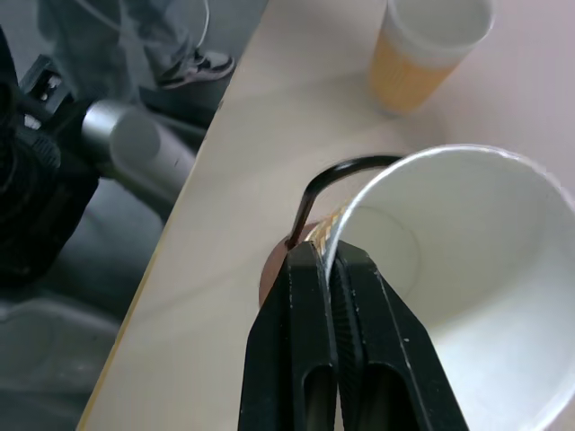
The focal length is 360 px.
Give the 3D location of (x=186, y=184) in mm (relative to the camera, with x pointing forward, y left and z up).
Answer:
(269, 73, 24)

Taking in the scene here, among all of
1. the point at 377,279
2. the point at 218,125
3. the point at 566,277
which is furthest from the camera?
the point at 218,125

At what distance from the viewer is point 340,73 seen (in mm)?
313

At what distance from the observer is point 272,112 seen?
29.6 cm

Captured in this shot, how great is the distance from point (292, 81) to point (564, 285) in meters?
0.259

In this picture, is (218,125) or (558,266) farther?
(218,125)

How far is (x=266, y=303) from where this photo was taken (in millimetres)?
70

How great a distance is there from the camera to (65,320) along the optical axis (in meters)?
0.370

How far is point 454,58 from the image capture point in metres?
0.234

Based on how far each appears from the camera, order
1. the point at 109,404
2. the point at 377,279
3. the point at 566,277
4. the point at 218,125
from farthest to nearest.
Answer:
the point at 218,125
the point at 109,404
the point at 566,277
the point at 377,279

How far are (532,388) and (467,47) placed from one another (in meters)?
0.213

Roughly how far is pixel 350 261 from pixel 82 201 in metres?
0.394

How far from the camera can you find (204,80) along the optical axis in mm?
1071

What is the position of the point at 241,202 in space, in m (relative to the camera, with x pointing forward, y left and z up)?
(0.268, 0.031, 0.010)

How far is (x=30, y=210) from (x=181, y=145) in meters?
0.213

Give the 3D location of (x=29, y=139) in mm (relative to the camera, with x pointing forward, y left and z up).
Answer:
(328, 238, 71)

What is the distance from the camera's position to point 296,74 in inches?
12.19

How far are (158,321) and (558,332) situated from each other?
21.6cm

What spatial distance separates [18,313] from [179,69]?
2.916 feet

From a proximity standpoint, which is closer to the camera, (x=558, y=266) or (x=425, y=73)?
(x=558, y=266)

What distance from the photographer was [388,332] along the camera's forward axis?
62 millimetres

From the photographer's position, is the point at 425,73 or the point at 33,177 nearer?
the point at 425,73

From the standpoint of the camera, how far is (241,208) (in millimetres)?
266
